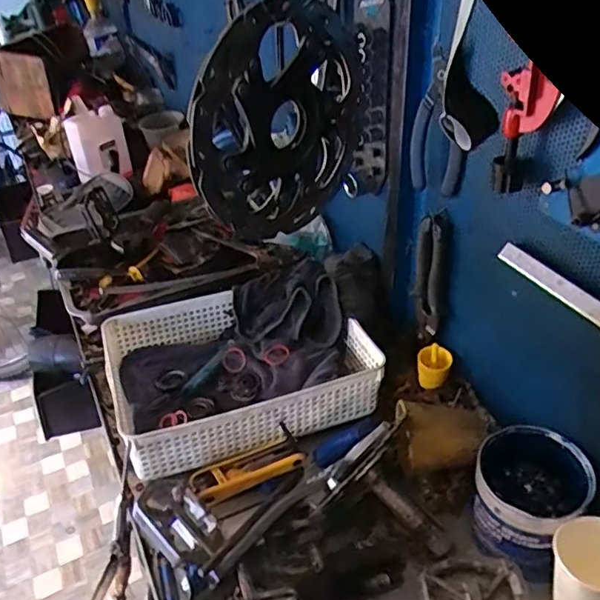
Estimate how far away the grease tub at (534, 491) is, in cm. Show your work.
Edge pixels: (537, 426), (537, 574)
Real size ≈ 14.8 cm
Size in the image = 574 - 426 = 148 px
Focal length ≈ 580 px
Depth = focal length × real size / size in the image = 580 × 14.8 / 148 = 58.0 cm
